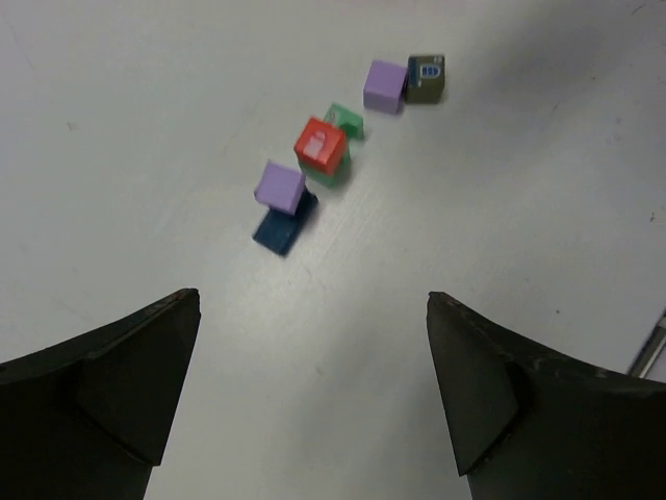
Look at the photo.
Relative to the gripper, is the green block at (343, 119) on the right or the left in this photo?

Right.

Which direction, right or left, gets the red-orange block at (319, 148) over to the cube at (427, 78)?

Right.

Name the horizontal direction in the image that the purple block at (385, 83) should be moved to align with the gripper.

Left.

